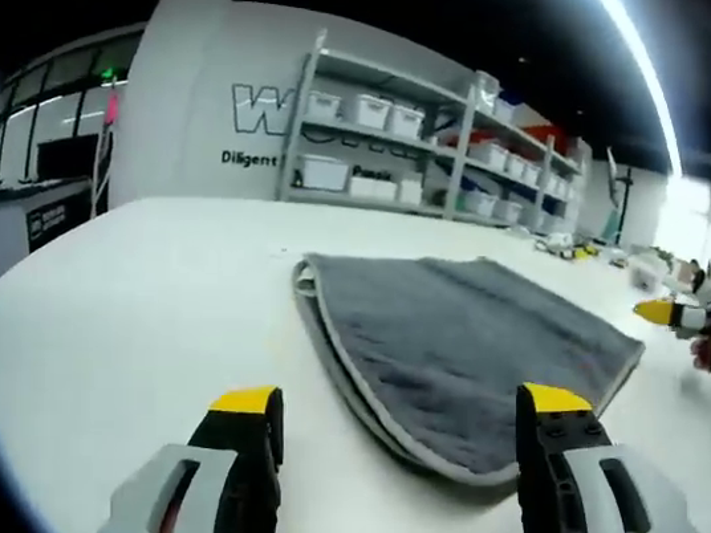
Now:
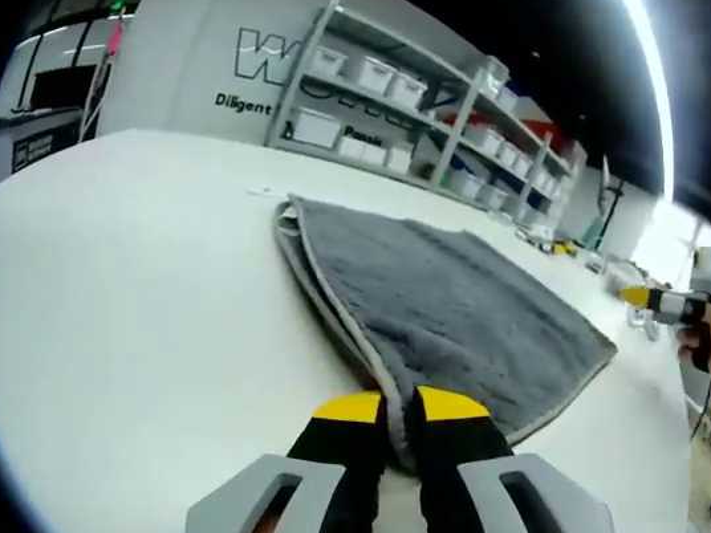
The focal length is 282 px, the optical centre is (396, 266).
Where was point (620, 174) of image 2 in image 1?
[626, 160]
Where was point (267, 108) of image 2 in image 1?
[273, 159]
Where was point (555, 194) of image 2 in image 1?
[568, 195]
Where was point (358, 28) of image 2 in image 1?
[347, 67]
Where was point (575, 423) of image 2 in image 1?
hidden
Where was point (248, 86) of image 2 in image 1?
[251, 140]
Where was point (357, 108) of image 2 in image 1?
[361, 146]
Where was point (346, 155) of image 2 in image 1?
[358, 195]
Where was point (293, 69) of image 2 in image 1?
[292, 117]
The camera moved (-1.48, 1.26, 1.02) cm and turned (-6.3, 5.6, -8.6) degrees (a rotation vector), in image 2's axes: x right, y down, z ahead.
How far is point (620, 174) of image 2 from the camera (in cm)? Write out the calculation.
Same point in image 1: (626, 160)
Lens distortion: too large to triangulate
Depth by eye ≈ 429.4 cm
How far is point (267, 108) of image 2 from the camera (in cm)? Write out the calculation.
Same point in image 1: (273, 159)
Lens distortion: too large to triangulate
Depth by eye ≈ 203.8 cm
